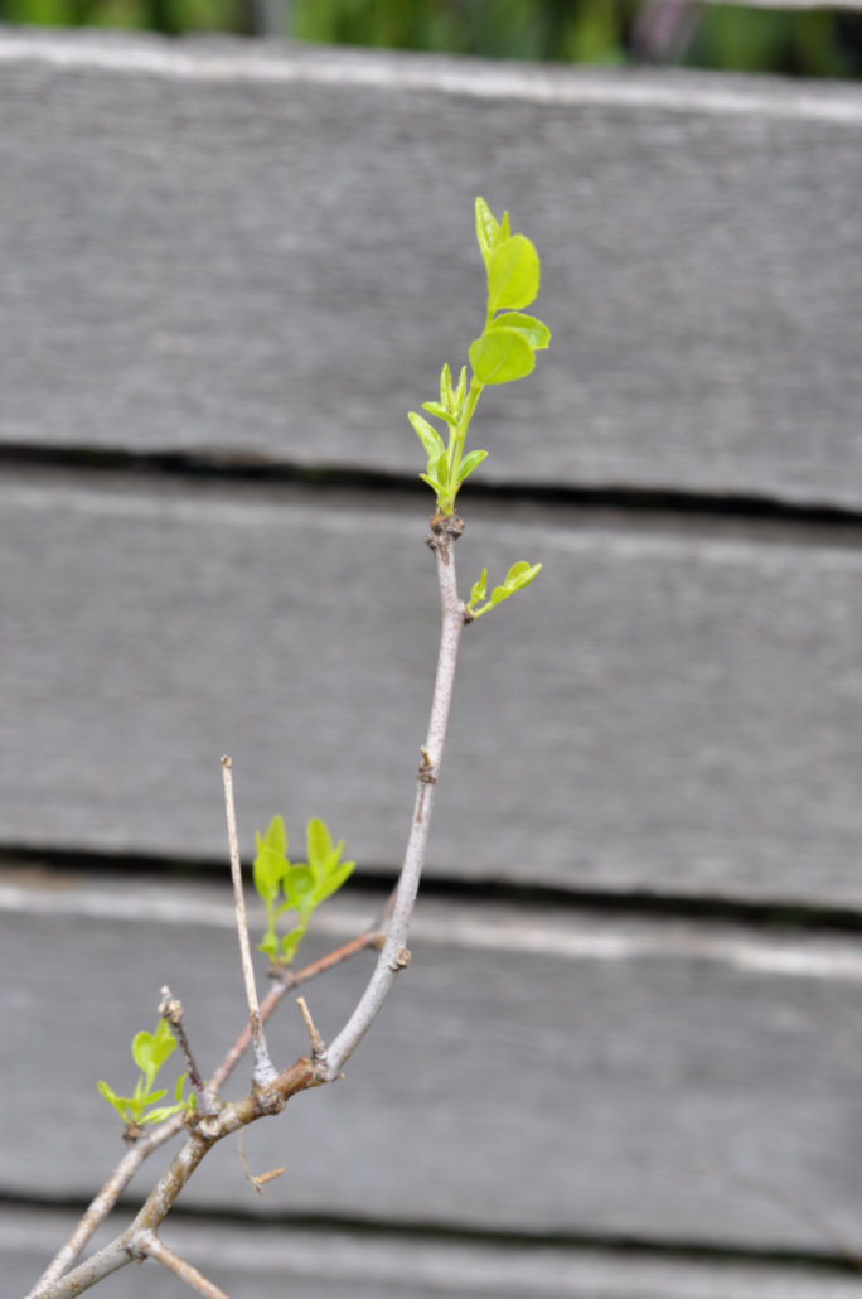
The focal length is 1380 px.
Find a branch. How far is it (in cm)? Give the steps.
Pixel: (422, 798)
Endpoints: (337, 1076), (461, 522)
Size in the image = √((461 − 337)² + (1076 − 522)²) = 568 px
Real size ≈ 11.7 cm
Distance from the camera = focal length × real size / size in the image = 1380 × 11.7 / 568 = 28.4 cm
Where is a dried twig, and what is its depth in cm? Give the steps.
Pixel: (245, 943)
Endpoints: (223, 759), (262, 1086)
Size in the image = √((262 − 223)² + (1086 − 759)²) = 329 px
Real size ≈ 7.1 cm
Distance from the camera = focal length × real size / size in the image = 1380 × 7.1 / 329 = 29.8 cm
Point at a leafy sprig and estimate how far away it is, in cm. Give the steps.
Pixel: (485, 355)
Endpoints: (439, 511), (522, 235)
Size in the image = √((522 − 439)² + (511 − 235)²) = 288 px
Real size ≈ 5.8 cm
Distance from the camera = focal length × real size / size in the image = 1380 × 5.8 / 288 = 27.8 cm
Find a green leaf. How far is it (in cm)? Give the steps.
Pixel: (513, 274)
Endpoints: (502, 309), (521, 235)
Size in the image = √((521 − 502)² + (309 − 235)²) = 76 px
Real size ≈ 1.5 cm
Distance from the camera = focal length × real size / size in the image = 1380 × 1.5 / 76 = 27.2 cm
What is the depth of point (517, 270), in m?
0.272
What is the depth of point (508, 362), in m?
0.278
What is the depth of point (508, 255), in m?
0.270
